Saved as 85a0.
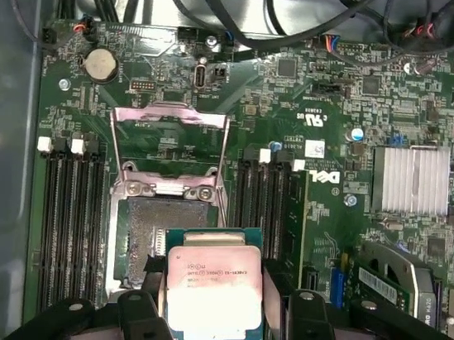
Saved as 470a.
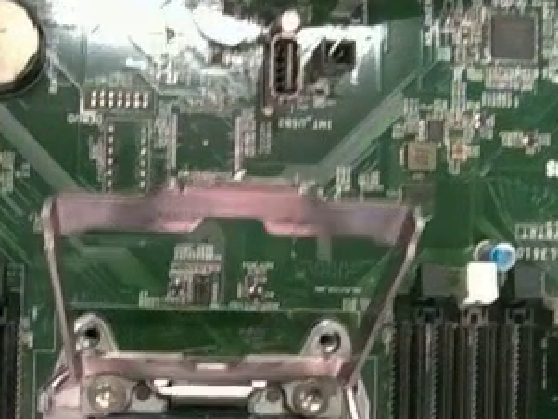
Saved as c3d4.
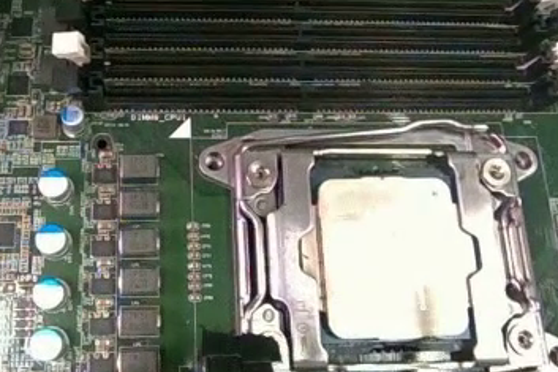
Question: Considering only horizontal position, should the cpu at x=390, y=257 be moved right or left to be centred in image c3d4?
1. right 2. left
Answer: 2. left

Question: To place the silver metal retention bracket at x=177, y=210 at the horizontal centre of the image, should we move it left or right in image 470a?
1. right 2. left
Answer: 1. right

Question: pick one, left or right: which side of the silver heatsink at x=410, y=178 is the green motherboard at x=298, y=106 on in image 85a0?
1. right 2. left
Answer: 2. left

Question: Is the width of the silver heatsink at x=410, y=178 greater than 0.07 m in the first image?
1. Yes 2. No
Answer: 2. No

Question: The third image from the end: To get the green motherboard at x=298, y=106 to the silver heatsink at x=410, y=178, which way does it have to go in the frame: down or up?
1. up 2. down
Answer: 2. down

